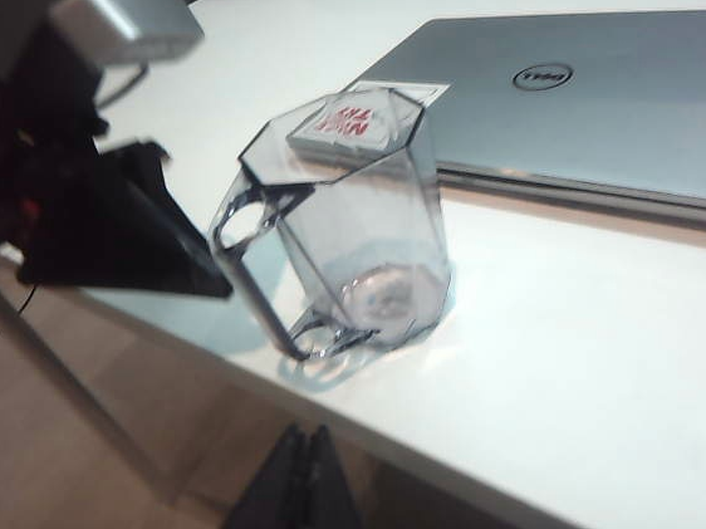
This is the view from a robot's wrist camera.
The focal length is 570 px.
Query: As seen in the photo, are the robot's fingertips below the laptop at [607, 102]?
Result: Yes.
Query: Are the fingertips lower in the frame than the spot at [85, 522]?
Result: No.
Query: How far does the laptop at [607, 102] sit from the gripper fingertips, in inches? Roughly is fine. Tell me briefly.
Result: I'd put it at 13 inches.
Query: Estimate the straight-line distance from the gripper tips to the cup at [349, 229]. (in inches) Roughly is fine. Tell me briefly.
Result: 5 inches, roughly.
